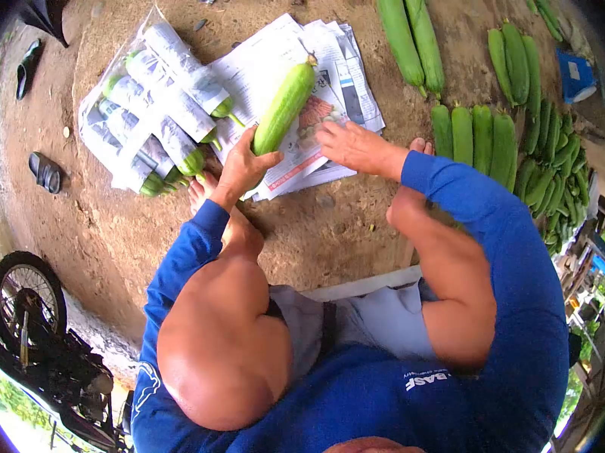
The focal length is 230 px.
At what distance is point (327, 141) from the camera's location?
0.43 metres

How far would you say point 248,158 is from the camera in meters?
0.40

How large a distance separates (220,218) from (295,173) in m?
0.21

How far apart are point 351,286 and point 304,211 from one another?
0.719ft

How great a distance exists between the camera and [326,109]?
0.44m

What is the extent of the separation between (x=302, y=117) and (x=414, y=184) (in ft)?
0.86

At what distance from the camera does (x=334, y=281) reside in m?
0.73

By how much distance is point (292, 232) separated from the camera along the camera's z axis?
0.61 meters

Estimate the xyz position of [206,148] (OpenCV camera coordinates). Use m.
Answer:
(-0.217, -0.178, 0.473)

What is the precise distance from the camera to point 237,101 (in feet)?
1.35

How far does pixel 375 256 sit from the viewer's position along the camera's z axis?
69.9 cm

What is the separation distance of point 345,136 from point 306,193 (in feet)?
0.63

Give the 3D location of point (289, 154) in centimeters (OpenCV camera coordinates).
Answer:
(-2.9, -15.5, 48.8)

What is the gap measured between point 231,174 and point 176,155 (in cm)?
14.3

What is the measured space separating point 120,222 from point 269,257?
467mm

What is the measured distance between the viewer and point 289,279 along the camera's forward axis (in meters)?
0.72

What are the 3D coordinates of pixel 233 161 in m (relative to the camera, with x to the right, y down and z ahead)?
(-0.122, -0.116, 0.391)

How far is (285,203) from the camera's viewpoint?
0.56 metres
